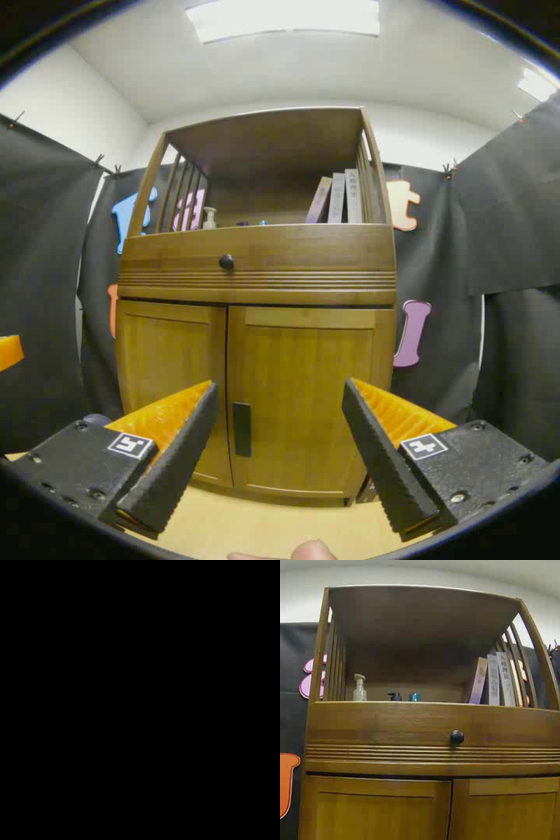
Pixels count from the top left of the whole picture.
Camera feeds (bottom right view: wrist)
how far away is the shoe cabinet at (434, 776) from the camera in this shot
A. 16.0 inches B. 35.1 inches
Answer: A
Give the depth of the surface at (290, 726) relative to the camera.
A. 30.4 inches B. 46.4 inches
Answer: A
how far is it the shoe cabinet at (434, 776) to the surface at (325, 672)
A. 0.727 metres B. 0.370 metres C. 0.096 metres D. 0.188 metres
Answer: B
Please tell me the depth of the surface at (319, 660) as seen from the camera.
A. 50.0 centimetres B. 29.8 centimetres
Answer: A
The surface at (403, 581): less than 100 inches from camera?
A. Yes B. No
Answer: A
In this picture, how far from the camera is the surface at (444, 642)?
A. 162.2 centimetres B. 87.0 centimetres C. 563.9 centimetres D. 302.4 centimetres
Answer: B
